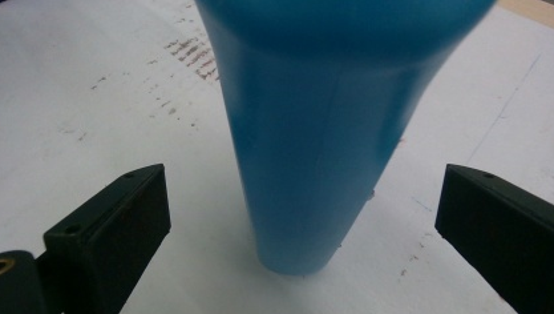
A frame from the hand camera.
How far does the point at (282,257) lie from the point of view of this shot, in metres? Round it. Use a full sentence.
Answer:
The z-distance from the camera to the point at (282,257) is 0.13 m.
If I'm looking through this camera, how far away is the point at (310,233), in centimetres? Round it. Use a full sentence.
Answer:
Measured from the camera, the point at (310,233) is 10 cm away.
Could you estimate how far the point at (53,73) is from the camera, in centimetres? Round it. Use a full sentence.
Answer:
In this image, the depth of the point at (53,73) is roughly 25 cm.
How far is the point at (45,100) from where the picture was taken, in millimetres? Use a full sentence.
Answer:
The estimated depth of the point at (45,100) from the camera is 233 mm.
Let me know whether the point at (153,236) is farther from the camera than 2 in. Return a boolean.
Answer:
true
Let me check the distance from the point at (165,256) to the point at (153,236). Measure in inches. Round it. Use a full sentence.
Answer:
The Euclidean distance from the point at (165,256) to the point at (153,236) measures 4 in.
